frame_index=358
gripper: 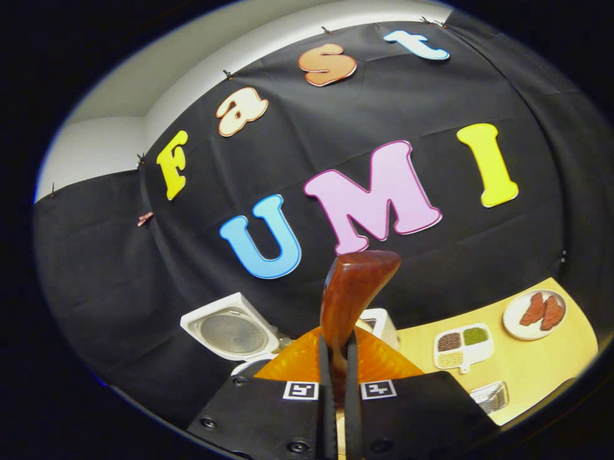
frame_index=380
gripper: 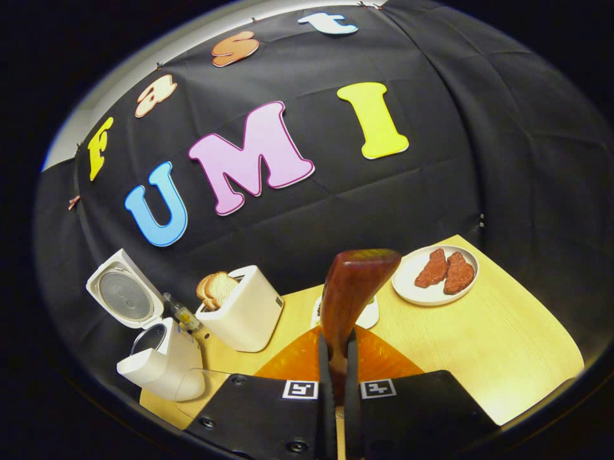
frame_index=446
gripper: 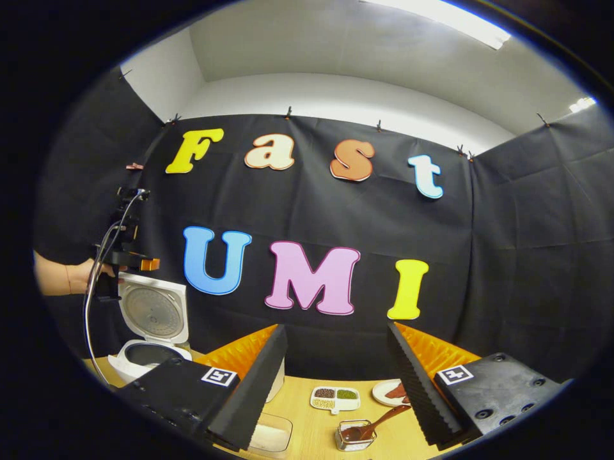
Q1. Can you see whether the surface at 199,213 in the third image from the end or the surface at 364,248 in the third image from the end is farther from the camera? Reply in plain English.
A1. Given the surface at 199,213 in the third image from the end and the surface at 364,248 in the third image from the end, the farther one from the lens is the surface at 199,213 in the third image from the end.

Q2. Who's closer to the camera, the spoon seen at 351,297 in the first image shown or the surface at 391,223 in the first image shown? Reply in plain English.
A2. Comparing how far the spoon seen at 351,297 in the first image shown and the surface at 391,223 in the first image shown are from the camera, the nearer is the spoon seen at 351,297 in the first image shown.

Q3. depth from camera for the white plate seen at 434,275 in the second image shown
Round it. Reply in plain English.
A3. The camera's distance to the white plate seen at 434,275 in the second image shown comes out to 37cm.

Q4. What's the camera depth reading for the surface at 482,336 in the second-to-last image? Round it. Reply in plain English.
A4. The z-distance from the camera to the surface at 482,336 in the second-to-last image is 19cm.

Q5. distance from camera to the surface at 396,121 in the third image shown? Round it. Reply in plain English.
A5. The surface at 396,121 in the third image shown lies at roughly 106cm from the camera.

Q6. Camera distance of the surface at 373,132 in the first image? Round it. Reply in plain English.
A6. The surface at 373,132 in the first image sits 53cm from the camera.

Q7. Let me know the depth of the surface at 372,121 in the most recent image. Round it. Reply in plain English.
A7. Along the camera's viewing axis, the surface at 372,121 in the most recent image is 107cm out.

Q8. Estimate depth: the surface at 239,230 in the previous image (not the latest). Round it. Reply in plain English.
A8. The camera depth at the surface at 239,230 in the previous image (not the latest) is 67cm.

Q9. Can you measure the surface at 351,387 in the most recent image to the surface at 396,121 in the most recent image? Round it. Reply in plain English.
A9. A string stretched from the surface at 351,387 in the most recent image to the surface at 396,121 in the most recent image would measure 163cm.

